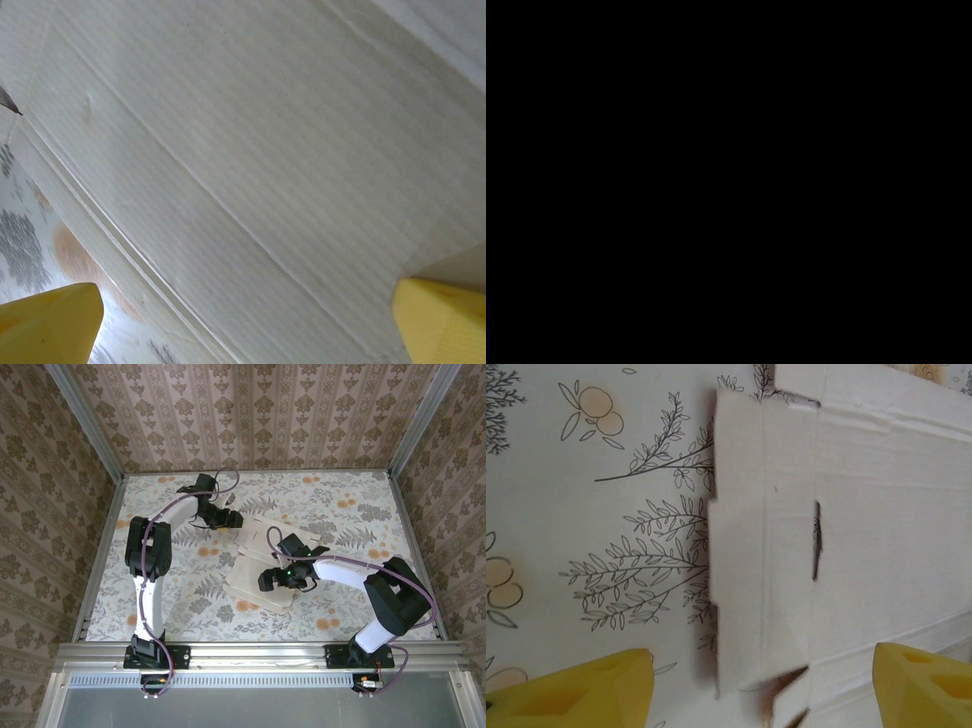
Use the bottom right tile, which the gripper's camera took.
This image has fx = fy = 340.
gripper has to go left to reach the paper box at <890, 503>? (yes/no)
no
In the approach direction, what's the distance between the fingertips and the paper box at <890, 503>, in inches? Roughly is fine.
Still 5 inches.
